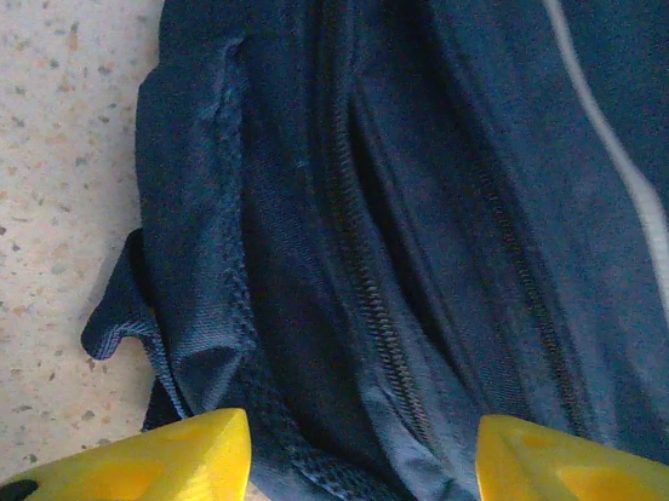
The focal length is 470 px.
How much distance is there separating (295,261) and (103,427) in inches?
2.91

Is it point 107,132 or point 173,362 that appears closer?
point 173,362

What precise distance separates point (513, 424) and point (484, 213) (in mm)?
80

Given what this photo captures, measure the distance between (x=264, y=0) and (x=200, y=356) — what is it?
95 millimetres

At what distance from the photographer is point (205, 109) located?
11.9 centimetres

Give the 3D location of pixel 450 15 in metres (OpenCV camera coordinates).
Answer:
(0.035, -0.071, 0.142)

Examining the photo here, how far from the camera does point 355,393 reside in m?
0.127

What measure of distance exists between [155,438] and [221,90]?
8.4 centimetres

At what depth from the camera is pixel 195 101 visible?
0.119 m

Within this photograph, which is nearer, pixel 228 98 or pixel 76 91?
pixel 228 98

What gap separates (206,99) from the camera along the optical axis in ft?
0.392

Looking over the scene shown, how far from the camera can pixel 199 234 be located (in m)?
0.117

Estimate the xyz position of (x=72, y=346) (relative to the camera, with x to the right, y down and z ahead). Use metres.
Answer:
(-0.074, 0.027, 0.134)

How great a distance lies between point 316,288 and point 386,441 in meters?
0.046

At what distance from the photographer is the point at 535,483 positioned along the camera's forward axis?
6.3 centimetres

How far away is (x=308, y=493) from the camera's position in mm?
123

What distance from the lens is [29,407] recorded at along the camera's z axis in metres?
0.127

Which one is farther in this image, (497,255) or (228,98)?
(497,255)

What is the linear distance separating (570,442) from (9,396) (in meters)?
0.133

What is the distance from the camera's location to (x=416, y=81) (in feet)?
0.471

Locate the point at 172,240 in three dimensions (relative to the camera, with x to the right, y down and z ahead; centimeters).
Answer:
(-4.0, -0.2, 11.9)
